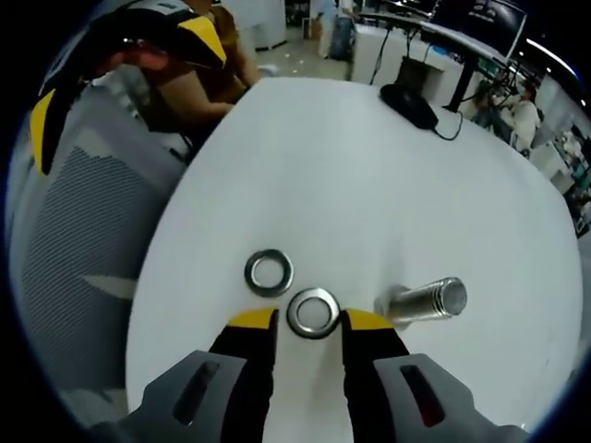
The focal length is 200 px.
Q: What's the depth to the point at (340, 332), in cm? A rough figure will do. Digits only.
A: 12
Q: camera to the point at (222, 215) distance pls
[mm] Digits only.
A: 161
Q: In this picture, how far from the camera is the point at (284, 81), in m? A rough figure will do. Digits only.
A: 0.29
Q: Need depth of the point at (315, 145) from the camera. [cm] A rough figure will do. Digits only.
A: 20
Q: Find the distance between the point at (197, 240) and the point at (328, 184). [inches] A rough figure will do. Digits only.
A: 5
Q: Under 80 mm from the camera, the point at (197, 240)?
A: No.
